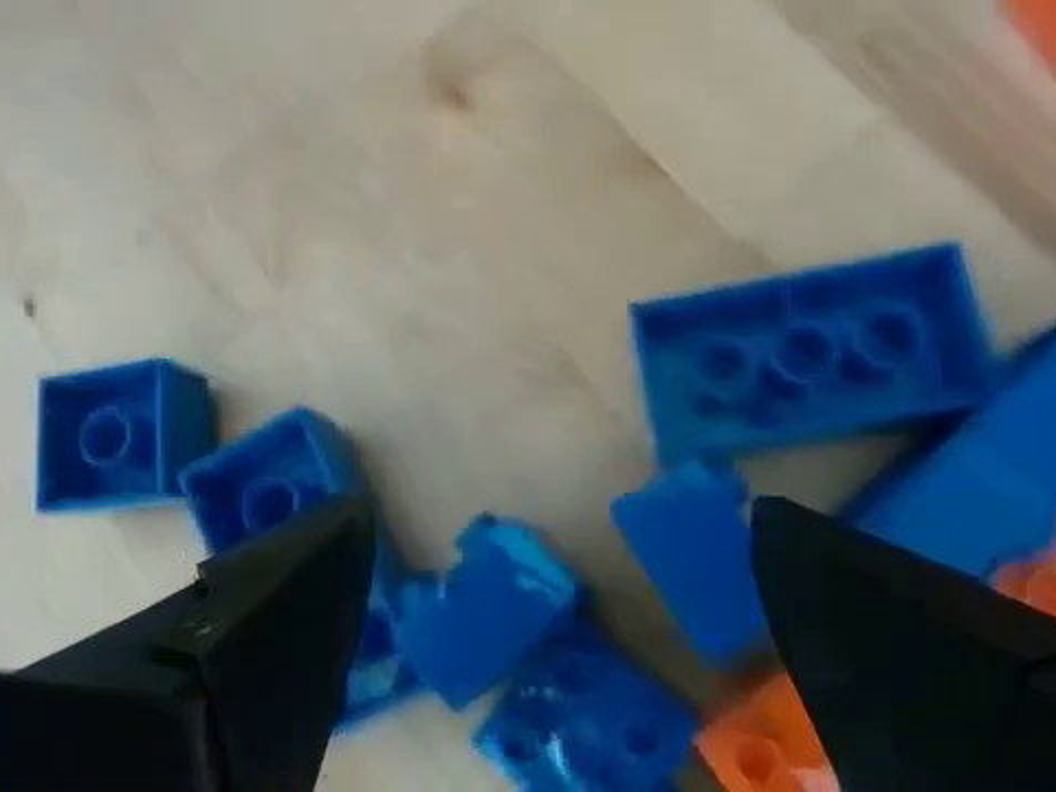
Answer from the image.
Q1. To approach the small square blue block located at (482,614) from the side facing the long blue block located at (683,524), do I come in from the left or right, in the camera view?
A1. right

Q2. When pixel columns are numbered from the left, which object has the smaller column index, the long blue block located at (683,524) or the small square blue block located at (482,614)?
A2. the small square blue block

